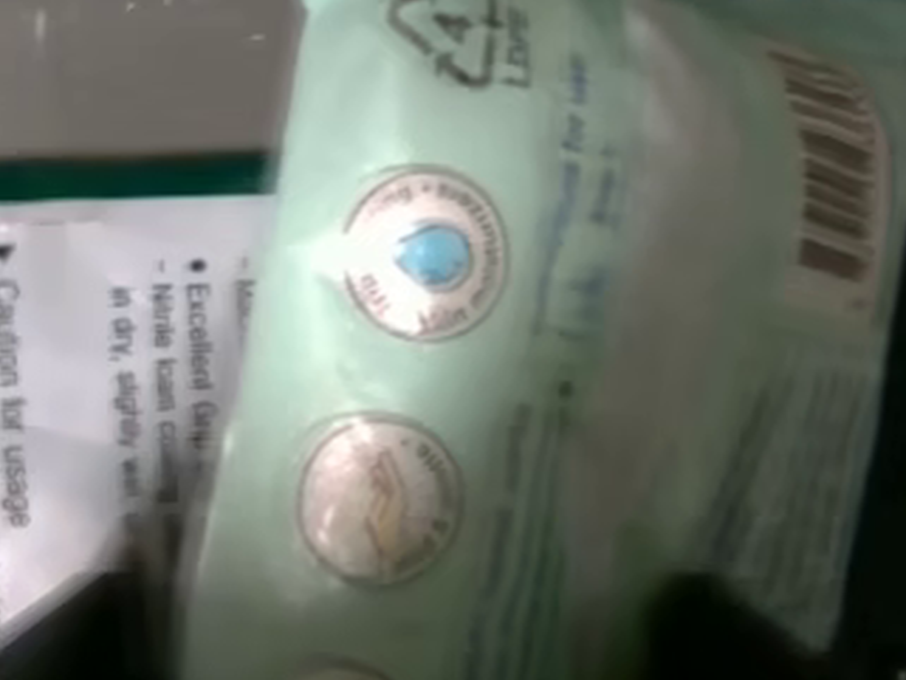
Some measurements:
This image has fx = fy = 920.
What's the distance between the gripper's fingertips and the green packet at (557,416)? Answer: approx 3.3 centimeters
